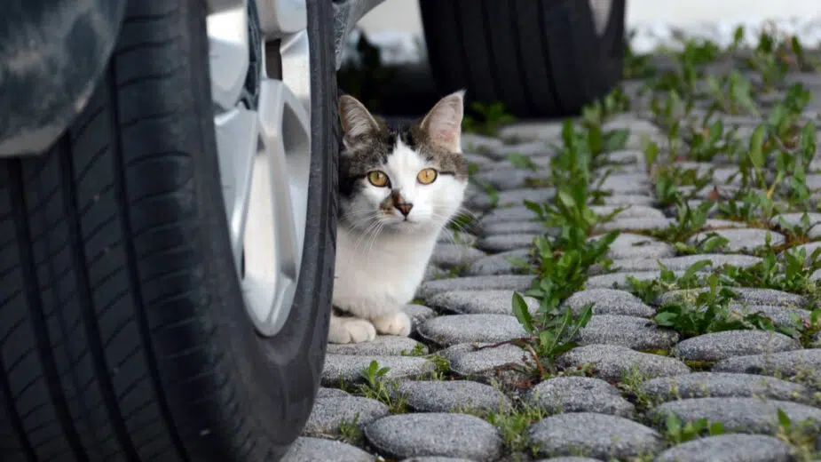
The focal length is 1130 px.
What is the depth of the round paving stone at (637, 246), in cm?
347.1
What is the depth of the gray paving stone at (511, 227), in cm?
384.0
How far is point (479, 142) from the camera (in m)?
5.109
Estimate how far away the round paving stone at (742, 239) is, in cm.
342.8
